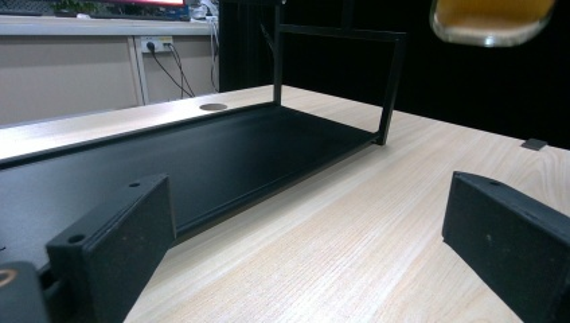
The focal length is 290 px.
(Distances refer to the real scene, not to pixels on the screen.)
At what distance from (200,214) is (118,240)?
18.2 cm

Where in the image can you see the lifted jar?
[494, 20]

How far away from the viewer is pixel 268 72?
65.23 inches

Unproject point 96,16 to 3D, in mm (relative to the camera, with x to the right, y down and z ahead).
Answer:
(-1052, -807, 1611)

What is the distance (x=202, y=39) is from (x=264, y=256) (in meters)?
1.803

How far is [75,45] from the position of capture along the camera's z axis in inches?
51.44

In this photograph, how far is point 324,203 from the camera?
27.6 centimetres

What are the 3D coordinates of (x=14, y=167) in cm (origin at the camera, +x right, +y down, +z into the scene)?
(-27.8, 0.6, 29.8)

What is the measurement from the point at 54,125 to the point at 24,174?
0.614 ft

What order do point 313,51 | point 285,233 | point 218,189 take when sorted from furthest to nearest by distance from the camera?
point 313,51 → point 218,189 → point 285,233

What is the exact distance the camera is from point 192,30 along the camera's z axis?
166.8 cm

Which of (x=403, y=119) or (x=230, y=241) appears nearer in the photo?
(x=230, y=241)

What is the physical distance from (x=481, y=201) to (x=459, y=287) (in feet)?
0.480

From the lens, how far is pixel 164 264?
0.657 ft

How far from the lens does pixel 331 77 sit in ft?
3.912

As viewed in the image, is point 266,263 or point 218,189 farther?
point 218,189

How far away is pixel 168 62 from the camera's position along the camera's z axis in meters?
1.644

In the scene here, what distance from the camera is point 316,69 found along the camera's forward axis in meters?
1.237
